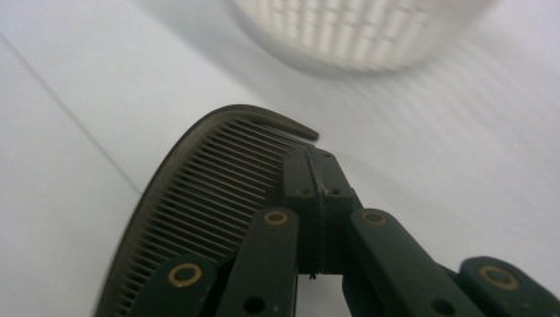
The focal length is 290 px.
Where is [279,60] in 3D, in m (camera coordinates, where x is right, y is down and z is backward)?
(0.000, -0.045, -0.129)

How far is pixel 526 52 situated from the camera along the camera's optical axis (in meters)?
0.126

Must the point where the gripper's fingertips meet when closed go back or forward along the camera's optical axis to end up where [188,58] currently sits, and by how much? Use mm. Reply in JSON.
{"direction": "forward", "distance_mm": 19}

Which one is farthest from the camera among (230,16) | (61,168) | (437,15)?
(230,16)

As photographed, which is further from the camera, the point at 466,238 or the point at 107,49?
the point at 107,49

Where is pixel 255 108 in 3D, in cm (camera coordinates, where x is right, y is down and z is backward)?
(-1.0, -2.1, -12.2)

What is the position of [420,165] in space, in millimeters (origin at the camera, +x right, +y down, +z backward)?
(56, 3, -113)

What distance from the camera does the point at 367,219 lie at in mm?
69

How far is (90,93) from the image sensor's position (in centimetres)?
12.7

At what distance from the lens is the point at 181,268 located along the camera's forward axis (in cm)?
5.6

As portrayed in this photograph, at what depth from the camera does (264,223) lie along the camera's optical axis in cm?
6.6

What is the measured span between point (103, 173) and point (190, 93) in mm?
49

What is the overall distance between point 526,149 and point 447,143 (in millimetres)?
31

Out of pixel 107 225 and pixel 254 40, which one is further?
pixel 254 40

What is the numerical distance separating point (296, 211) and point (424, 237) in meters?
0.060

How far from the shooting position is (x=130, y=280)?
10.0 centimetres

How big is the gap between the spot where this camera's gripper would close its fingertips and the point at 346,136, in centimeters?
2.6

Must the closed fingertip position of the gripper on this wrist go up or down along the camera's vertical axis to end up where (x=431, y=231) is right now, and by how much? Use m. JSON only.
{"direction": "down", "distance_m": 0.019}

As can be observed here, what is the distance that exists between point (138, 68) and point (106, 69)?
1.5 centimetres

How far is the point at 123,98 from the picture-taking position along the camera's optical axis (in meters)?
0.126

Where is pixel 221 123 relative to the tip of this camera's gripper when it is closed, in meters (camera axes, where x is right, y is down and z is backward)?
(-0.033, -0.023, -0.008)

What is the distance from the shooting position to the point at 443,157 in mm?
114

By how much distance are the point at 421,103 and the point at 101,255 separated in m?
0.141

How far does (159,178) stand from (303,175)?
0.062 meters

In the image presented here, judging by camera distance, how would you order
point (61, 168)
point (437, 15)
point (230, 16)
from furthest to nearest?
point (230, 16) → point (61, 168) → point (437, 15)

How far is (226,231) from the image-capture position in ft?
0.308
